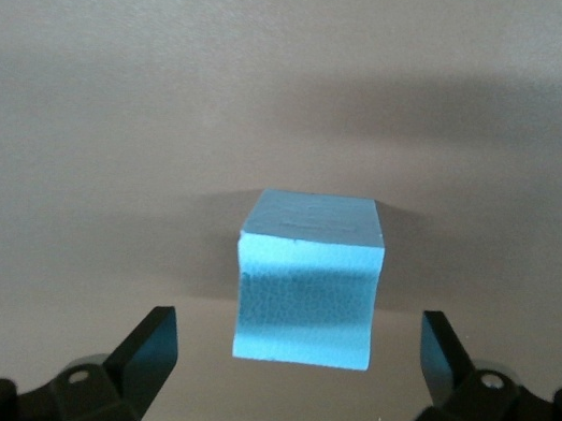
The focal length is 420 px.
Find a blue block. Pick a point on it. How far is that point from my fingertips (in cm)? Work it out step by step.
Where the fingertips would meet: at (299, 334), depth ~ 16.4 cm
Blue block: at (310, 286), depth ~ 16.1 cm
Forward = object depth - fingertip depth = 16.1 - 16.4 = -0.3 cm
Right of the fingertips ~ 0.4 cm
Down from the fingertips ~ -2.0 cm
Distance = sqrt(forward**2 + right**2 + down**2) = sqrt((-0.3)**2 + 0.4**2 + (-2.0)**2) = 2.1 cm
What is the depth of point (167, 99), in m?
0.208
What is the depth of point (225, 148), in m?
0.214
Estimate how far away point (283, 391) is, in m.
0.250
